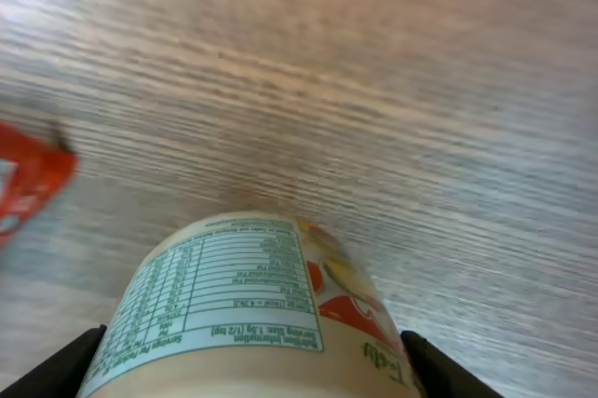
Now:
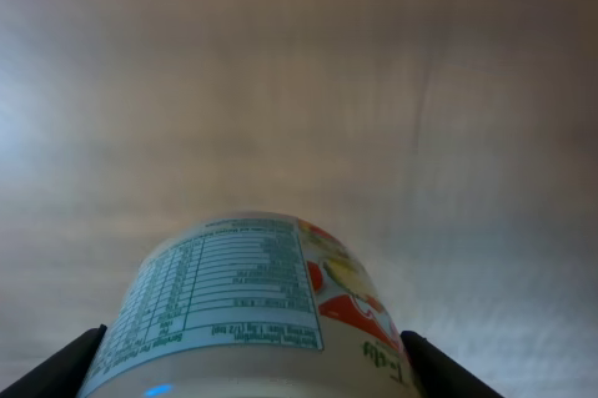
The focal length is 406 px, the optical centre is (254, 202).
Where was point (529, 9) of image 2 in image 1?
out of view
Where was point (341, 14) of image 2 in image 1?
out of view
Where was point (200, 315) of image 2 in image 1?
moved
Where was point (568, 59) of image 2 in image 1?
out of view
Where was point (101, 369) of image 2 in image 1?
on the gripper
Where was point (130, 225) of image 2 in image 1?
[412, 121]
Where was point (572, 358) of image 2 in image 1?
out of view
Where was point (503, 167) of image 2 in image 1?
out of view
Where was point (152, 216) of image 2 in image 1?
[458, 117]
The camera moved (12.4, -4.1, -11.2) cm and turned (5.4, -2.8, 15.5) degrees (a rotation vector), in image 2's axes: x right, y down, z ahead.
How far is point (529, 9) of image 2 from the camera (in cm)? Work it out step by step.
Match in image 1: out of view, so can't triangulate
Estimated depth ≈ 21.8 cm
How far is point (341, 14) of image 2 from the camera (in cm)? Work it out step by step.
Match in image 1: out of view, so can't triangulate
Estimated depth ≈ 21.7 cm
